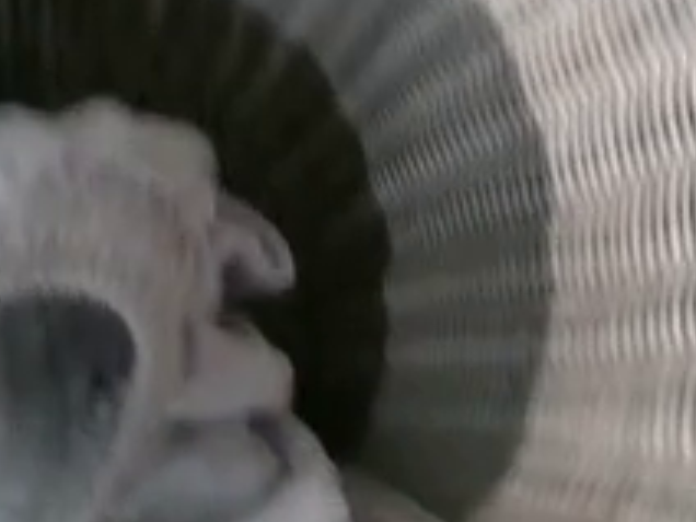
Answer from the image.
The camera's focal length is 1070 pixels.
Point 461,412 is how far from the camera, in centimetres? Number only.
56.6
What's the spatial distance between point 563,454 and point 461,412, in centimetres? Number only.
9.0
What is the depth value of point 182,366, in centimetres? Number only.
27.4
